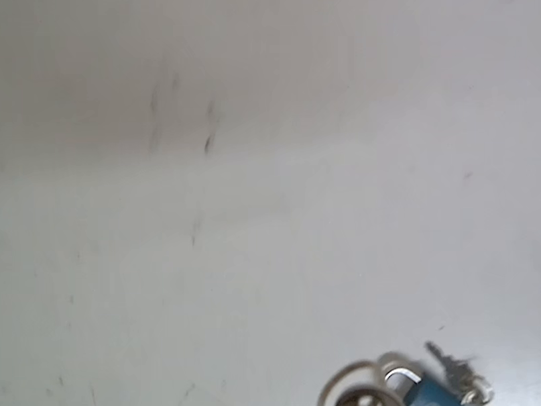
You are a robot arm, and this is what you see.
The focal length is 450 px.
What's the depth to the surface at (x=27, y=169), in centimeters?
Roughly 23.5 cm from the viewpoint.
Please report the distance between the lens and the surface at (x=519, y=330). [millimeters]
The surface at (x=519, y=330) sits about 206 mm away.
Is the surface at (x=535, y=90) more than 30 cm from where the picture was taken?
No
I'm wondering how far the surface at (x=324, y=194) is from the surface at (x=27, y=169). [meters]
0.135 m or so.
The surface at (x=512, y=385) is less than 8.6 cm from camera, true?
No
